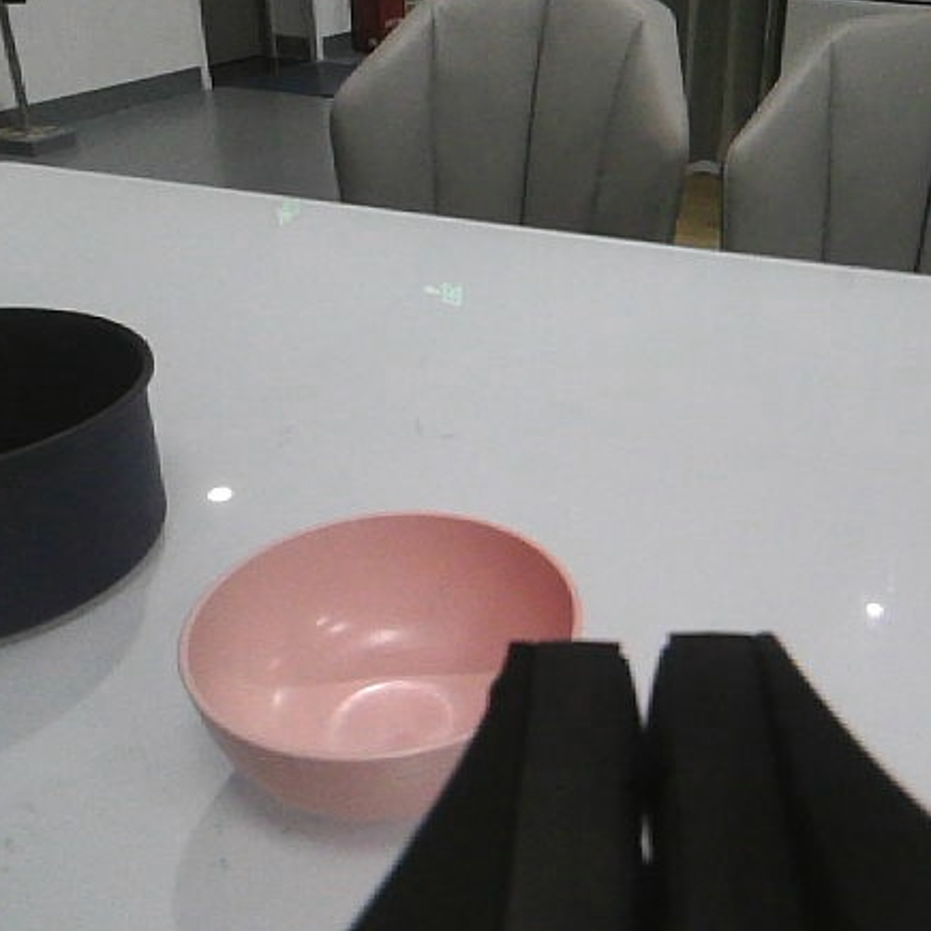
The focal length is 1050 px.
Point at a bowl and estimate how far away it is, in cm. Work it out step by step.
Position in the image: (341, 658)
Edge pixels: (251, 778), (472, 519)
Size in pixels = √((472 − 251)² + (778 − 519)²) = 340 px
Real size ≈ 12.9 cm
Distance from the camera = focal length × real size ÷ size in pixels = 1050 × 12.9 ÷ 340 = 39.8 cm
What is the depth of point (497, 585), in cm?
42.7
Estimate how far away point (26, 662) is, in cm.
42.6
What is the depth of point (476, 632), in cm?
42.7
